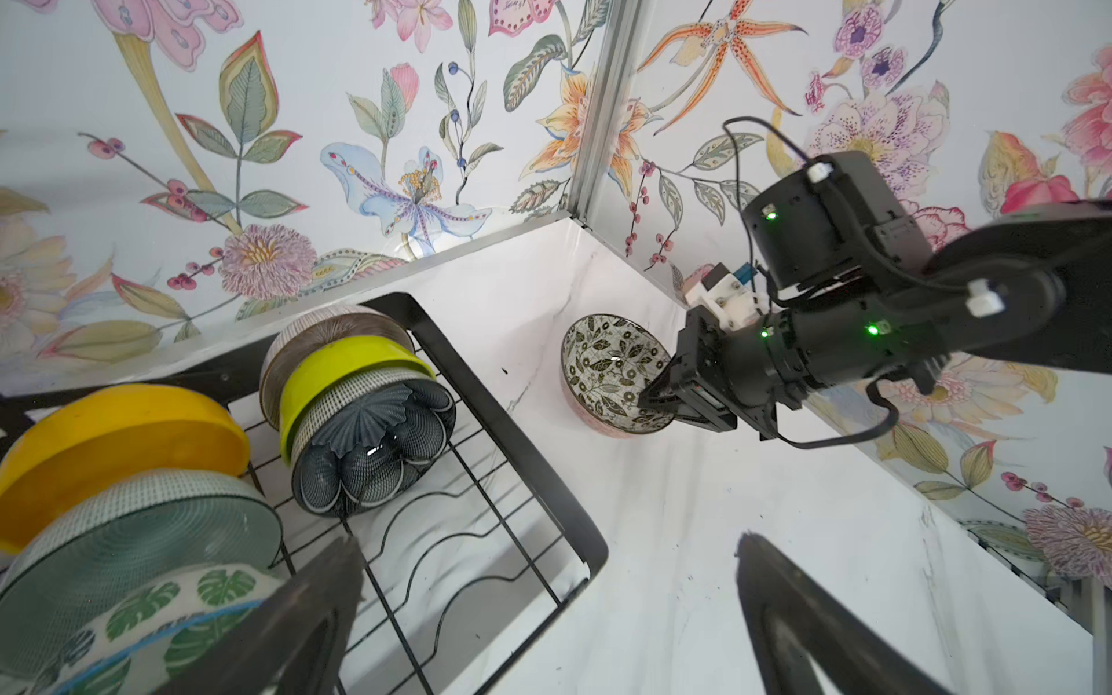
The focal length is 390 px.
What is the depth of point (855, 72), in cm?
38.6
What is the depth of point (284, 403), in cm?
26.2
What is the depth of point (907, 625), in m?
0.330
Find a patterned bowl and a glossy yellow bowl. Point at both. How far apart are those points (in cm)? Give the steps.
Patterned bowl: pixel (611, 355), depth ≈ 40.9 cm
Glossy yellow bowl: pixel (136, 428), depth ≈ 21.6 cm
Difference in the image plane ≈ 29.5 cm
Depth difference = 40.9 − 21.6 = 19.3 cm
Total distance = √(difference in the image plane² + depth difference²) = √(29.5² + 19.3²) = 35.3 cm
